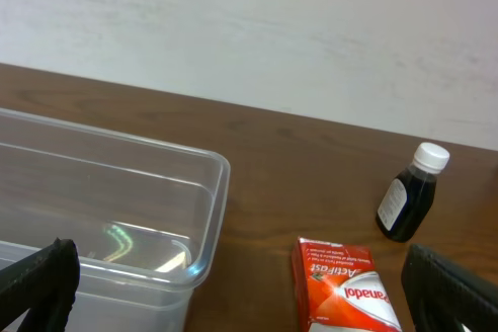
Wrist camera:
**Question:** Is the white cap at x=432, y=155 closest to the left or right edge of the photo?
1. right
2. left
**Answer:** 1

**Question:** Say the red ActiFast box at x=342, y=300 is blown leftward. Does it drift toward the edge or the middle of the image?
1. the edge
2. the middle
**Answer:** 2

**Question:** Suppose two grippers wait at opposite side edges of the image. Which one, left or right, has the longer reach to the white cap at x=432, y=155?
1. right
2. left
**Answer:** 2

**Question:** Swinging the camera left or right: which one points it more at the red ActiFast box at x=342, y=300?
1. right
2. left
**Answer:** 1

